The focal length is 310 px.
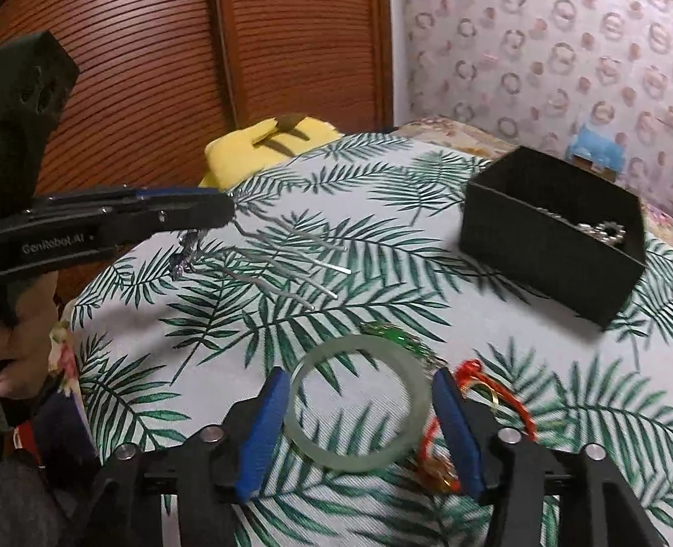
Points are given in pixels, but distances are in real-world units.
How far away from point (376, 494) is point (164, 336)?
0.166m

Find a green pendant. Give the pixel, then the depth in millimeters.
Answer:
(392, 336), 165 millimeters

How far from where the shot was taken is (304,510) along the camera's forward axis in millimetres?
102

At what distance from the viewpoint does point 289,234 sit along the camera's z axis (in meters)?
0.254

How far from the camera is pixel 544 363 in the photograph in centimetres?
13.6

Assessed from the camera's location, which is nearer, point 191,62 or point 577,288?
point 577,288

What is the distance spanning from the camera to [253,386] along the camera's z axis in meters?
0.153

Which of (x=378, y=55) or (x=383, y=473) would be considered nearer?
(x=383, y=473)

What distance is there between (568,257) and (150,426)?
0.262 meters

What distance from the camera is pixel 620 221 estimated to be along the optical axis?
7.22 inches

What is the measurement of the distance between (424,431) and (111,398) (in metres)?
0.191

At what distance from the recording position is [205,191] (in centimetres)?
14.4

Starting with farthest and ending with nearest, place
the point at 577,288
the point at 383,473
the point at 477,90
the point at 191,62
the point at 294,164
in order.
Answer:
1. the point at 477,90
2. the point at 191,62
3. the point at 294,164
4. the point at 577,288
5. the point at 383,473

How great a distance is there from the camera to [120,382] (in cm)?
15.9

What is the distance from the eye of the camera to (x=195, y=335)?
0.184 m

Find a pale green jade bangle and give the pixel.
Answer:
[360, 406]

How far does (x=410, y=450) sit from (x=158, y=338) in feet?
0.575

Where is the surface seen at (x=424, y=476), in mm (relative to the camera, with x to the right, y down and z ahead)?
(36, 86, 107)

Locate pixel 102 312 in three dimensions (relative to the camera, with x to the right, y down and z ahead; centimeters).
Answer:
(-21.1, 2.9, 21.6)

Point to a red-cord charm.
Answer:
[515,403]
